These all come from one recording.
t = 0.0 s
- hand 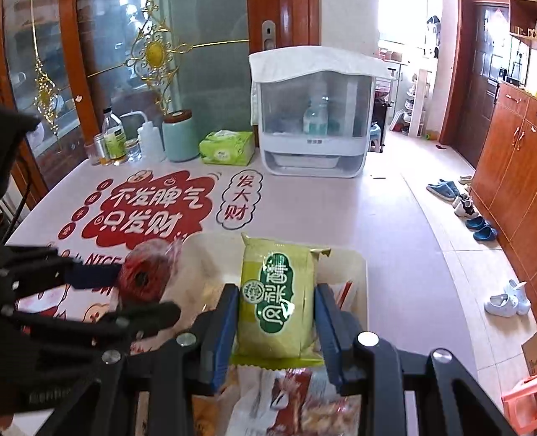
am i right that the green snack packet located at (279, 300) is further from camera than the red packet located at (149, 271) No
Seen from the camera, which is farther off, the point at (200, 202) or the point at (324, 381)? The point at (200, 202)
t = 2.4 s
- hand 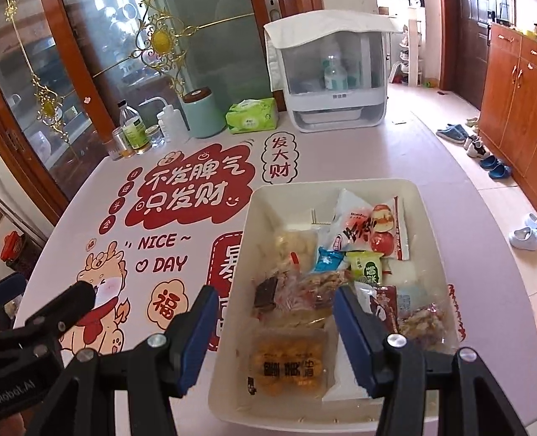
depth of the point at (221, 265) 39.9 centimeters
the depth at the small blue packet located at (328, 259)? 31.9 centimeters
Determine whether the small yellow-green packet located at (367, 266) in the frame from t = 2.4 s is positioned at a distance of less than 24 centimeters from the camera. No
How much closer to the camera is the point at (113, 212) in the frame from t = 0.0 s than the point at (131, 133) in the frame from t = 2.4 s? 17.4 centimeters
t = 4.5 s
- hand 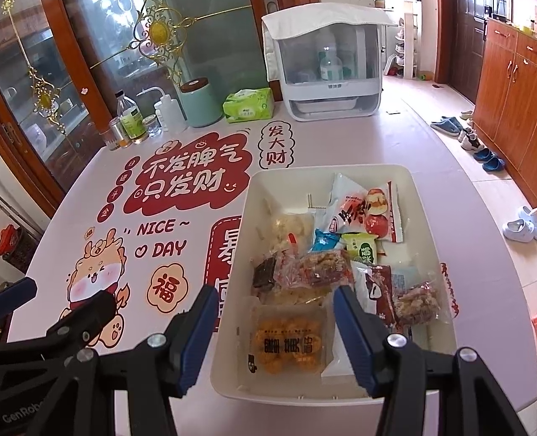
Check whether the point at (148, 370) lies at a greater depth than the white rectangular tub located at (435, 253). No
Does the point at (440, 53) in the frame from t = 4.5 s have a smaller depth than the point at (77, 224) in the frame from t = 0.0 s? No
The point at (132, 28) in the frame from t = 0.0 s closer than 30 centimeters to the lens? No
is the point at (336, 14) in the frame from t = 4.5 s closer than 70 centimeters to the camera Yes
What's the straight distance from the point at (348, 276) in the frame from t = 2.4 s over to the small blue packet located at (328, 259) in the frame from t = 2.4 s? 5.0 centimeters
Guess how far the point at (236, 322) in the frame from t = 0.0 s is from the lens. 10.5 centimeters
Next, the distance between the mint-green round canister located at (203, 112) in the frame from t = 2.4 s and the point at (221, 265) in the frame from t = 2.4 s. 46.6 centimeters
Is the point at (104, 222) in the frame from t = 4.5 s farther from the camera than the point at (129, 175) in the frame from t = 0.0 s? No
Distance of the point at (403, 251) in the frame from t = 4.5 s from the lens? 33.3 centimeters
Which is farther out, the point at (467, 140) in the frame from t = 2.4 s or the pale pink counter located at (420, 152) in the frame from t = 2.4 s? The point at (467, 140) in the frame from t = 2.4 s
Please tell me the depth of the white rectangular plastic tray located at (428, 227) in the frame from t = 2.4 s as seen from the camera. 26.8 centimeters
